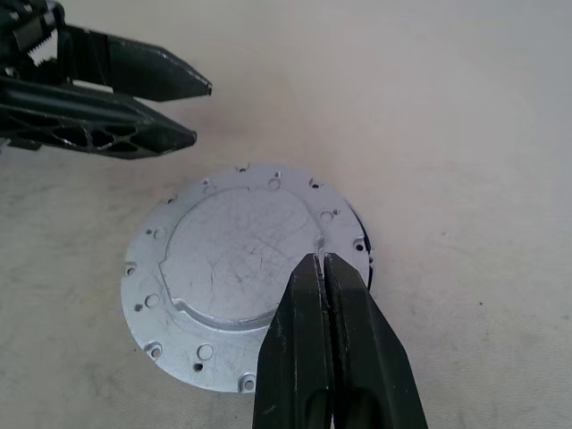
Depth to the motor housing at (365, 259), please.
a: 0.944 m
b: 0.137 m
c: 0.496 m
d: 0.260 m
b: 0.137 m
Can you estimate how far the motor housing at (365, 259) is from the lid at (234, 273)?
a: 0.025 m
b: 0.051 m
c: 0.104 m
b: 0.051 m
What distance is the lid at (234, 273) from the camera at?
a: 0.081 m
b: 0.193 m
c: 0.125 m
c: 0.125 m
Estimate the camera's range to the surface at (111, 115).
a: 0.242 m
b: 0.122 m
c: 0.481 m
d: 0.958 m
b: 0.122 m
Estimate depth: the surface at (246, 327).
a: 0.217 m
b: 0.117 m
b: 0.117 m
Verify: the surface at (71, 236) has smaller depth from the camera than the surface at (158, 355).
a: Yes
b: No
b: No
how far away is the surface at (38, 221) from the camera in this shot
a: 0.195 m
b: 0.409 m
a: 0.195 m
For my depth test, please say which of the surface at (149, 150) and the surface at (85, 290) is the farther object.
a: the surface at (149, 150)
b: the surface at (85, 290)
b: the surface at (85, 290)
